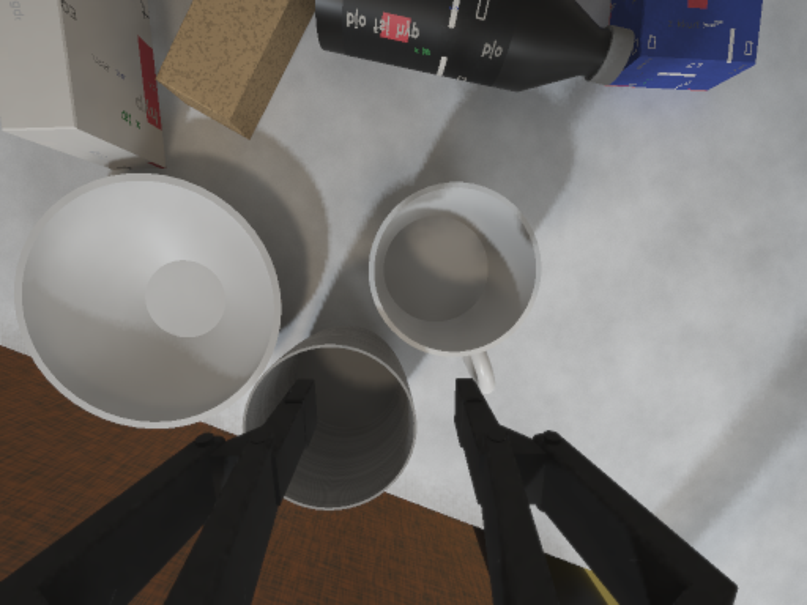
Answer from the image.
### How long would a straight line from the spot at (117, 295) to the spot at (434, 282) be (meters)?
0.219

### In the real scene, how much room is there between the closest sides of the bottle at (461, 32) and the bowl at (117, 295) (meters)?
0.111

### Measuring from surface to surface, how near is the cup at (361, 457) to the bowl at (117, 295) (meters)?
0.008

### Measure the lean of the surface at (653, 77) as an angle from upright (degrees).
0

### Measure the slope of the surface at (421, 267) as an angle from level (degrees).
0

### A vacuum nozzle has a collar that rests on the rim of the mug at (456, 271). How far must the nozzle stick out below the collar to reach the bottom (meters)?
0.073

